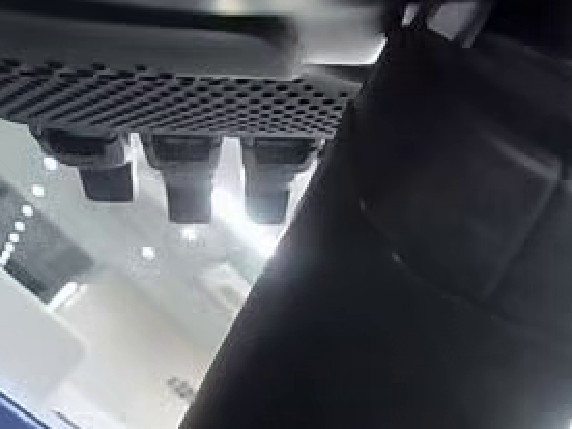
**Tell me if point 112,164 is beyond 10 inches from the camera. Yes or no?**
No

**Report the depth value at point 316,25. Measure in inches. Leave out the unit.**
2.2

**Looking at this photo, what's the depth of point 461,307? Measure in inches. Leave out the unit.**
2.0

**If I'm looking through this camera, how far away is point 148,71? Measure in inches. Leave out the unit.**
2.6

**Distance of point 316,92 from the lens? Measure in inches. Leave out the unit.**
3.2

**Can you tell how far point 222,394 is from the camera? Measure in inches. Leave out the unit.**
2.2

